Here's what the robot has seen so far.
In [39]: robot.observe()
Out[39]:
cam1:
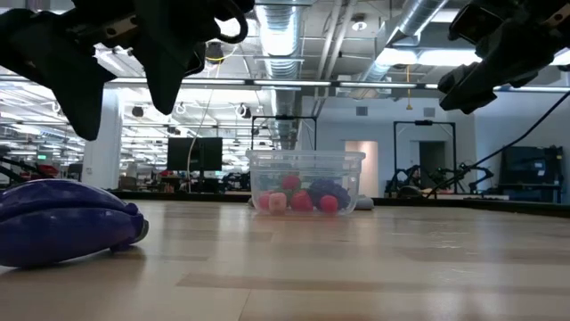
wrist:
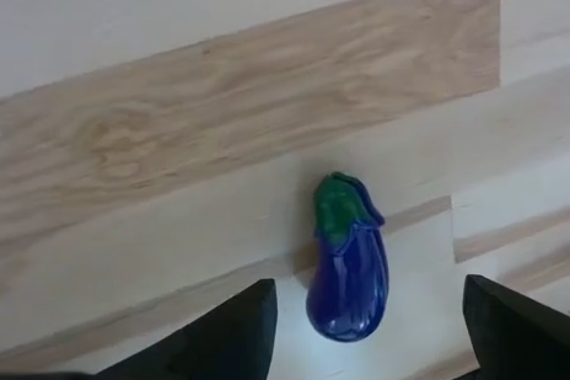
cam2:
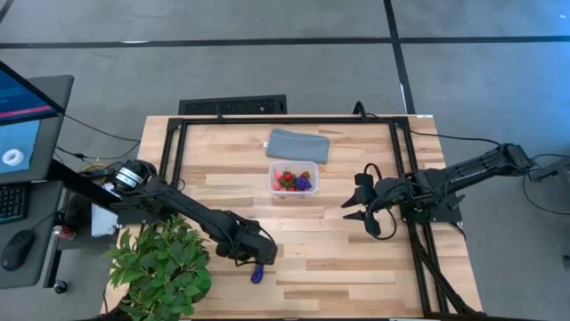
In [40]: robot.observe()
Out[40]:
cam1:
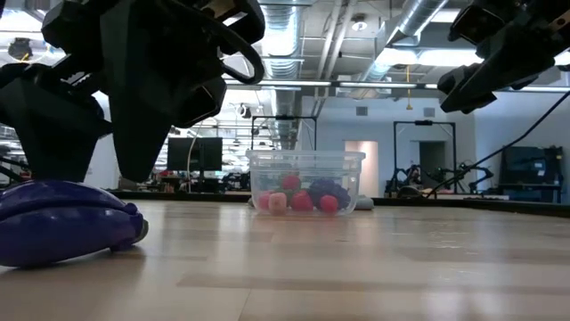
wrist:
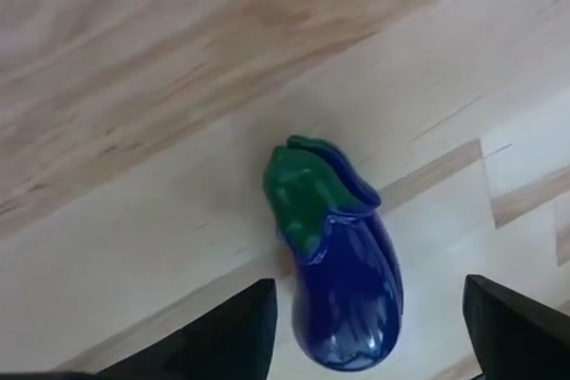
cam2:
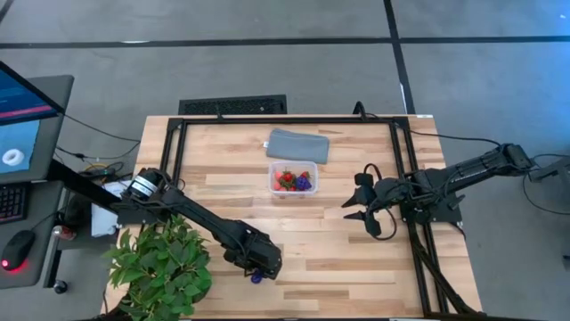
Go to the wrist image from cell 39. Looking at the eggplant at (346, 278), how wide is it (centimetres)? Approx. 3.0 cm
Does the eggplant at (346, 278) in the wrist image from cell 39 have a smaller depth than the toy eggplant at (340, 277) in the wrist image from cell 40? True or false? False
